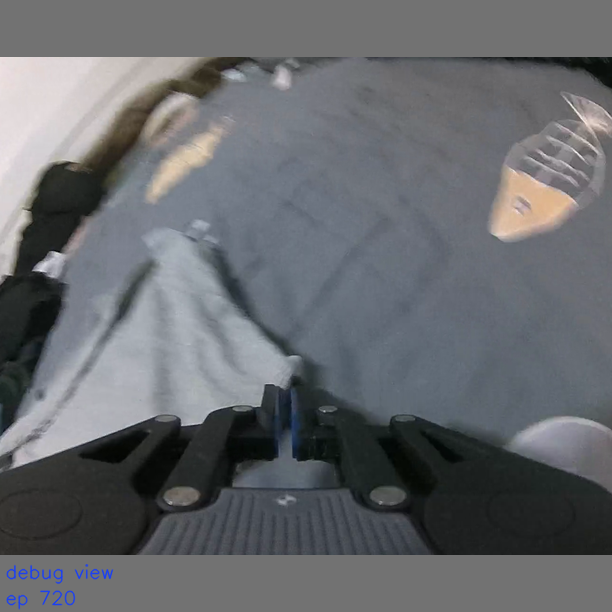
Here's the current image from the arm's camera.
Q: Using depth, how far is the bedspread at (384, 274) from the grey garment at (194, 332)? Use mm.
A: 117
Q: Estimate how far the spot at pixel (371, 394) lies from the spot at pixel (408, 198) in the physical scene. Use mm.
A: 116
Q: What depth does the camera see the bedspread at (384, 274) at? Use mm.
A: 180
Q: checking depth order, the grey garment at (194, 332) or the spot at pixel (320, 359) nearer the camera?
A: spot at pixel (320, 359)
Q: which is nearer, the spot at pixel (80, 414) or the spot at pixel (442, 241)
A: spot at pixel (442, 241)
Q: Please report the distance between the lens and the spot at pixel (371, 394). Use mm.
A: 148
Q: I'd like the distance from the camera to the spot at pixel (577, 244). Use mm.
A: 119
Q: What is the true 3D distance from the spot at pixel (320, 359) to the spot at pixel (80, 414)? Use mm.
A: 254
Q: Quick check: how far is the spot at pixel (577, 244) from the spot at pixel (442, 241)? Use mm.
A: 70
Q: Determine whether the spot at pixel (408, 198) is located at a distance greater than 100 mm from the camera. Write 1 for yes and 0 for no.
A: 1
